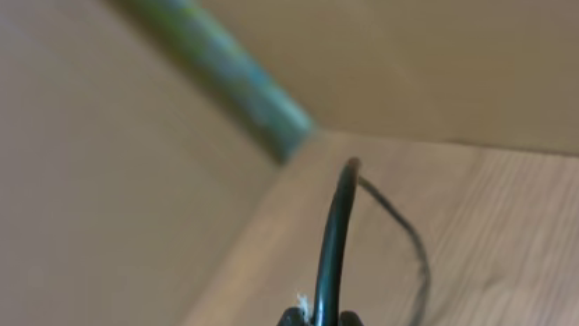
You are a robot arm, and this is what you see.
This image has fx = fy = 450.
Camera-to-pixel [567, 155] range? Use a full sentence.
The depth of pixel [567, 155] is 0.340 m.
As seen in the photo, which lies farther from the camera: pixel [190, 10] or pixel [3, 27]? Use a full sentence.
Ranking pixel [190, 10] and pixel [3, 27] by depth, the farther comes out as pixel [190, 10].
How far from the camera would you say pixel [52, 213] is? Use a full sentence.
In camera coordinates, pixel [52, 213] has a depth of 0.447 m.
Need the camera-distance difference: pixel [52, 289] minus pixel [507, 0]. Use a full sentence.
Behind pixel [507, 0], at a greater camera distance, sits pixel [52, 289], by 0.193 m.
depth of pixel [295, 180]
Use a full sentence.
From the viewpoint of this photo, pixel [295, 180] is 0.554 m away.
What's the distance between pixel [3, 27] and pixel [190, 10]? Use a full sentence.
Pixel [3, 27] and pixel [190, 10] are 0.170 m apart.
